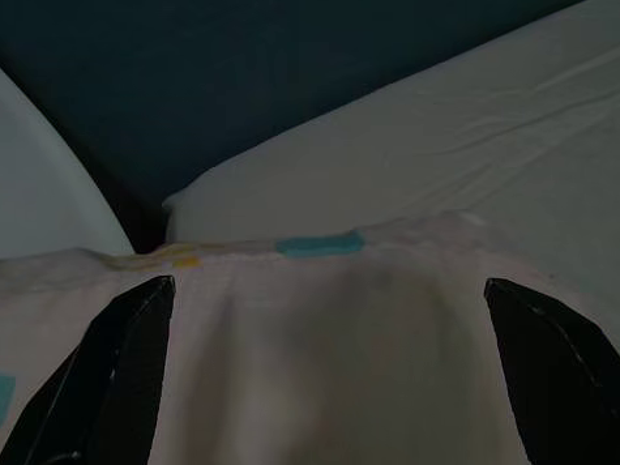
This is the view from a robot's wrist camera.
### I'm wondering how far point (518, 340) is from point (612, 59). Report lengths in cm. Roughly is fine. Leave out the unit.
57

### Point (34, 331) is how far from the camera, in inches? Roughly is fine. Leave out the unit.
7

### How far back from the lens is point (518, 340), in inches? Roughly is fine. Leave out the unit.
4

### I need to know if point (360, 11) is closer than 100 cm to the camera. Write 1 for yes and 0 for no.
1

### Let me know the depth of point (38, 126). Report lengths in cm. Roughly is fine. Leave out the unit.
39

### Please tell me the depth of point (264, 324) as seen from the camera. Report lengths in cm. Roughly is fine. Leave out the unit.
19

